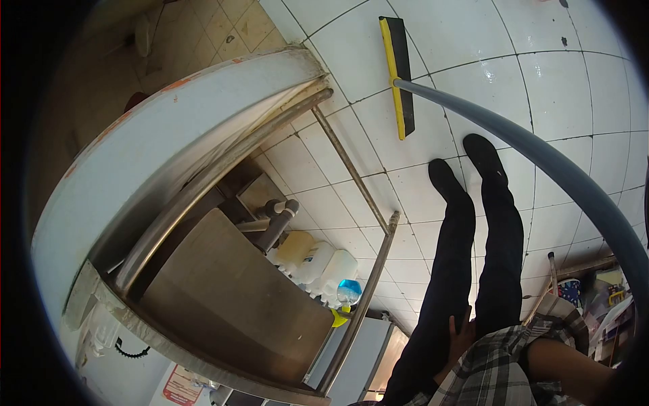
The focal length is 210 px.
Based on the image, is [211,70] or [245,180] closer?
[211,70]

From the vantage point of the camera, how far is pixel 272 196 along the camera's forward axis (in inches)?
47.49

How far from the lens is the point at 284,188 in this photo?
1.16 metres

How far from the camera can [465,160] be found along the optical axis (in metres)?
0.62

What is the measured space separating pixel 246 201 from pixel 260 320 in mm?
784

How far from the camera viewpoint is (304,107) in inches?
20.34

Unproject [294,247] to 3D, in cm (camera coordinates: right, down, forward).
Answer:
(-34.7, 31.6, 137.6)

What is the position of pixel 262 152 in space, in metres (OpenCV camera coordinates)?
(-0.449, -0.264, 1.045)

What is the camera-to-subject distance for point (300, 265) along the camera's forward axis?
1298 millimetres

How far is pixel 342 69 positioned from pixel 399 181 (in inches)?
18.73

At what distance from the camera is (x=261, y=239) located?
2.340 feet

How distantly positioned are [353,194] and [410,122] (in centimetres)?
47.1

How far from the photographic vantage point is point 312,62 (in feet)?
1.89

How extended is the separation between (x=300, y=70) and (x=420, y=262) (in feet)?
4.24

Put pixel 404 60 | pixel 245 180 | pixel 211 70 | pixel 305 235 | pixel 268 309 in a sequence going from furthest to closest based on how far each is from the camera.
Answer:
pixel 305 235
pixel 245 180
pixel 404 60
pixel 268 309
pixel 211 70

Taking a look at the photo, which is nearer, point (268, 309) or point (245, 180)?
point (268, 309)

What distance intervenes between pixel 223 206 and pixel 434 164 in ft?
4.35

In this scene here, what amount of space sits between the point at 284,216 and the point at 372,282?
16.36 inches

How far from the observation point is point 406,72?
1.698 ft

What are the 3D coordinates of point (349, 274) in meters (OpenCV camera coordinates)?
(0.031, 0.483, 1.316)

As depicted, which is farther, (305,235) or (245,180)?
(305,235)

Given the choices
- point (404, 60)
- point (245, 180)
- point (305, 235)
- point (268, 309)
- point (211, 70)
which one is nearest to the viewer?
point (211, 70)

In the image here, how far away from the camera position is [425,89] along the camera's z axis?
287 millimetres
